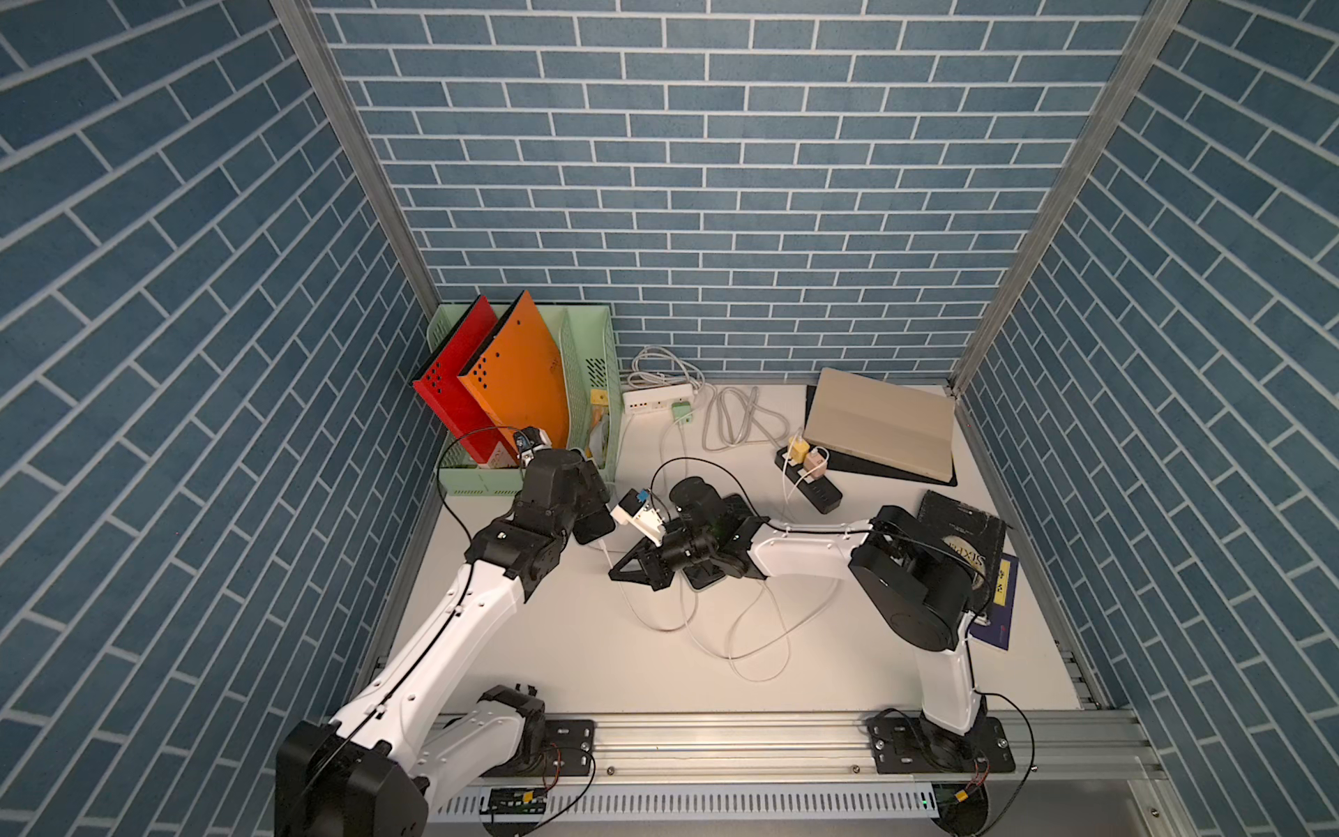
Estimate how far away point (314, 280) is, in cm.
75.1
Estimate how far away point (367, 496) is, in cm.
88.1
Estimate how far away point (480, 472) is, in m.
0.971
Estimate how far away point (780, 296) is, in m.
1.082
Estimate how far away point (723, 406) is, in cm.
119.4
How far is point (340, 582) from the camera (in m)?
0.816
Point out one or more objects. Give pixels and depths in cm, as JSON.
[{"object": "red file folder", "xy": [439, 386], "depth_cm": 84.3}, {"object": "pink USB charger", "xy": [815, 462], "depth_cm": 100.0}, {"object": "white power strip", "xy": [653, 400], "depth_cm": 114.9}, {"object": "white coiled power cord", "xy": [729, 413], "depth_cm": 117.9}, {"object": "yellow USB charger", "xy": [798, 448], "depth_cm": 102.5}]
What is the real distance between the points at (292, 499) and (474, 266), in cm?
54.3
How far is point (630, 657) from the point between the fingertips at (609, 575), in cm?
14.0
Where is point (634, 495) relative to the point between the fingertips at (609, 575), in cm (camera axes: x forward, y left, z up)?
-3.3, -4.3, 13.1
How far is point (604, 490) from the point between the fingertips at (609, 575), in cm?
16.3
